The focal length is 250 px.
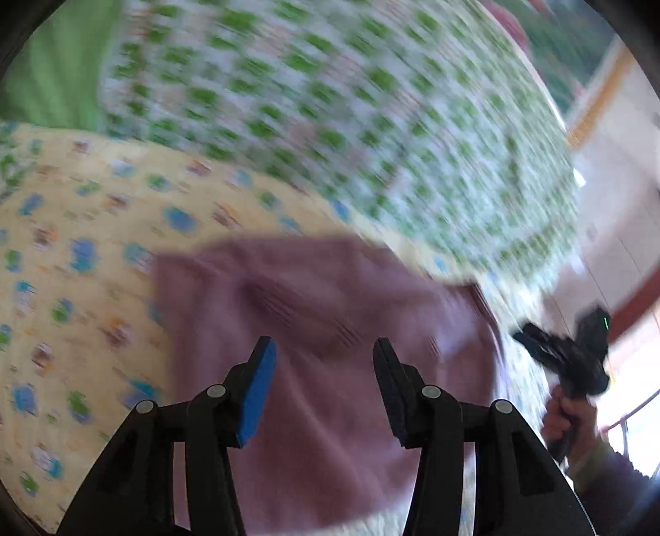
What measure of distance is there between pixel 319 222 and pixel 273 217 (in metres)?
0.06

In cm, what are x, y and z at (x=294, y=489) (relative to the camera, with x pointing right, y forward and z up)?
(-2.4, 14.7, -16.6)

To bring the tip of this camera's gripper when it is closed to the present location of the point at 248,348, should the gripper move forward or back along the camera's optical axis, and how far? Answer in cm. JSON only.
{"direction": "forward", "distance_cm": 6.0}

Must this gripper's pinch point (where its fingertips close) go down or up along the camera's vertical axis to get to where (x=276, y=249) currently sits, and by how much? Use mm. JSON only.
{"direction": "up", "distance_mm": 61}

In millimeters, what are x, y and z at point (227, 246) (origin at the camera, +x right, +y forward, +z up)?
(-85, 209, 27)

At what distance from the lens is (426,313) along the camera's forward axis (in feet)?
0.99

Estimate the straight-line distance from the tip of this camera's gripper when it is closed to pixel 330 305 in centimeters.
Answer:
10.9

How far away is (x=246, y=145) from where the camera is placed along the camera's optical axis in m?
0.27

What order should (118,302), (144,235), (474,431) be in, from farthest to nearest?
(144,235) > (118,302) > (474,431)

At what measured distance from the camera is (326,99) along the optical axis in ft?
0.75

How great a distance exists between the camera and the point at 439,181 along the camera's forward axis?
332 mm

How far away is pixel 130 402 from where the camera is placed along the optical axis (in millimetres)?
138

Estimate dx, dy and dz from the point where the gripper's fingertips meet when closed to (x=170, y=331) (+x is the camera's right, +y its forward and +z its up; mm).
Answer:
(-124, 45, -9)

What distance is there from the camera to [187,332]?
176mm

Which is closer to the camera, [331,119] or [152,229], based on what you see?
[152,229]

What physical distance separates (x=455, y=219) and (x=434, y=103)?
0.22 meters

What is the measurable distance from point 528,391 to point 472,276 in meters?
0.33

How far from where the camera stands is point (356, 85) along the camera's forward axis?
0.21m

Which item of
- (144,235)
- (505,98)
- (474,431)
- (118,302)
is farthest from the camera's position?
(505,98)

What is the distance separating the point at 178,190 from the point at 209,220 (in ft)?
0.17

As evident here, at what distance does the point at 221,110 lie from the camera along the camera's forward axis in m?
0.22

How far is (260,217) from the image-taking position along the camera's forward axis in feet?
0.89

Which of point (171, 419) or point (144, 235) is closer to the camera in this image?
point (171, 419)

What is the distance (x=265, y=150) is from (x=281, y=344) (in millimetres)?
226

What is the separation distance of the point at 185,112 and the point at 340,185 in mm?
223

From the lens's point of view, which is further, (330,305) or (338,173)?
(338,173)

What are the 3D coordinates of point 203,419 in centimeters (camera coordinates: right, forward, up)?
(-3.5, 6.0, -4.2)
